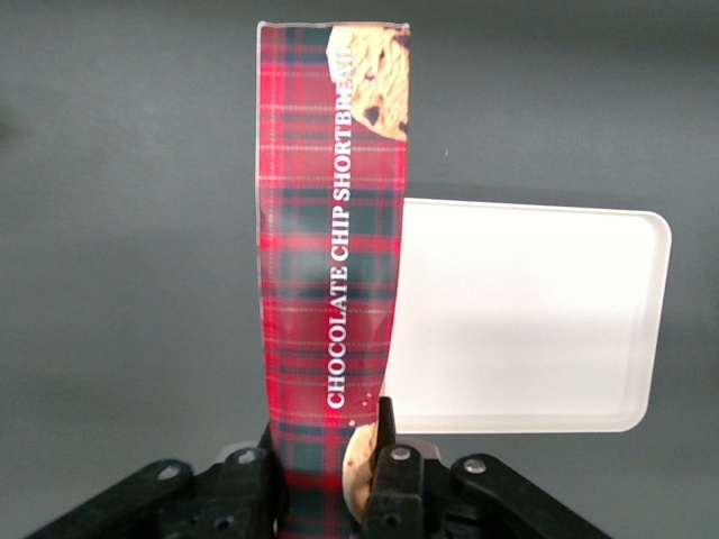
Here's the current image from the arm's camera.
distance from camera to the red cookie box seen at x=333, y=257 (mm)?
116 mm
What's the range from the camera to the surface at x=243, y=492 (mm)?
97 mm
distance camera the surface at x=430, y=209
Use mm.
487 mm
Please estimate how far the surface at x=545, y=295 lies from the red cookie box seen at x=333, y=257. Use mm.
459 mm
Say the depth of the surface at x=349, y=472. Use mm.
120 mm
What's the distance from my viewpoint to the surface at x=556, y=465 (mm)?
549 mm
What's the distance to the surface at x=407, y=346 from the camera position (mm)?
506 mm
I'd like the distance from the camera to the surface at x=164, y=438. Use mm.
491 mm
